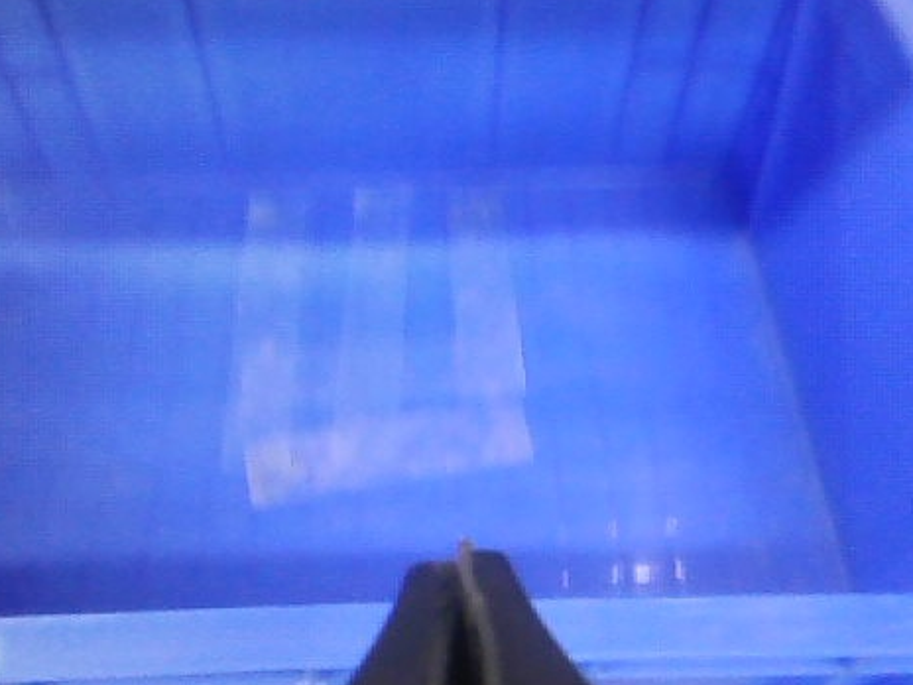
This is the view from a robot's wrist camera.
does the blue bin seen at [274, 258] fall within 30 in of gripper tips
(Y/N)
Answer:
Y.
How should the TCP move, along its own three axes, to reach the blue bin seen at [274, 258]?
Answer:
Left: 3.2 in, down: 1.6 in and forward: 13.8 in.
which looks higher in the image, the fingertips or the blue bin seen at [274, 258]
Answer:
The blue bin seen at [274, 258].
